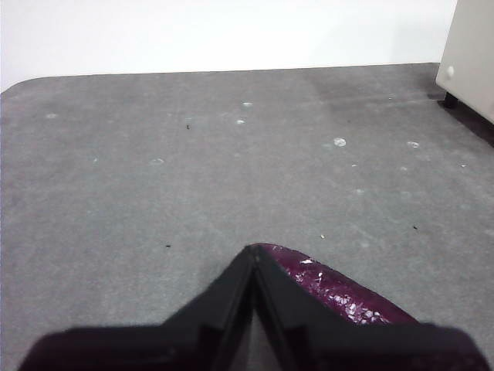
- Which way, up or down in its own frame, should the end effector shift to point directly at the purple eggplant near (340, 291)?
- Go down.
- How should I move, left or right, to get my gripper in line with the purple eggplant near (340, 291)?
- Pretty sure it's right.
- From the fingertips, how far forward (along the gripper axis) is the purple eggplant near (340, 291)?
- Approximately 2.7 in.
